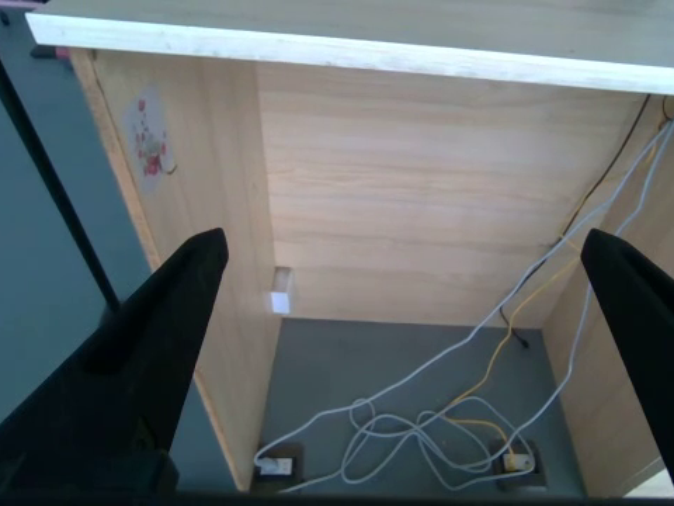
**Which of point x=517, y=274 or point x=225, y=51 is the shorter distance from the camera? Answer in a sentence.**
Point x=225, y=51 is in front.

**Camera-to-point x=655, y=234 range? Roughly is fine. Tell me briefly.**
Around 858 mm.

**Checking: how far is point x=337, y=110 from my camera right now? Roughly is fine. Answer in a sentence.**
I'd estimate 879 mm.

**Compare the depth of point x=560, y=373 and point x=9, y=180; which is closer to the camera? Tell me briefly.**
Point x=560, y=373, I think.

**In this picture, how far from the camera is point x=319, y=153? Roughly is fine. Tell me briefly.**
Looks like 947 mm.

